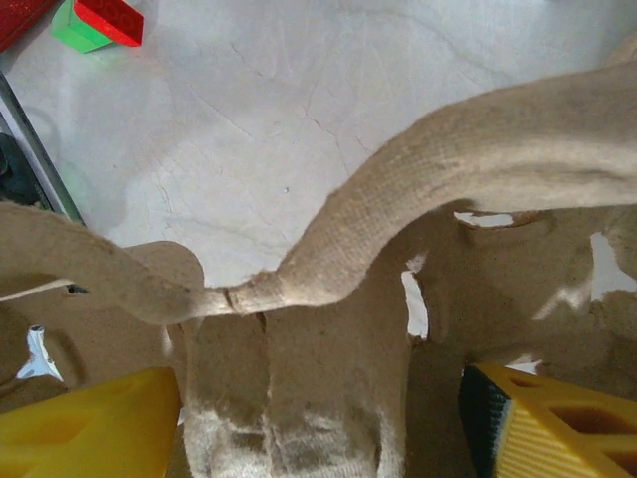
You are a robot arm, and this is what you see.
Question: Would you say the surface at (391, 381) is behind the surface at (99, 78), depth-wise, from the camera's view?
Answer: no

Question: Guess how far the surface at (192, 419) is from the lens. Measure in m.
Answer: 0.062

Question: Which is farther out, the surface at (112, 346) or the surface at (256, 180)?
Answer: surface at (256, 180)

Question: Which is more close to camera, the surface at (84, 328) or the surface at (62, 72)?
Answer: surface at (84, 328)

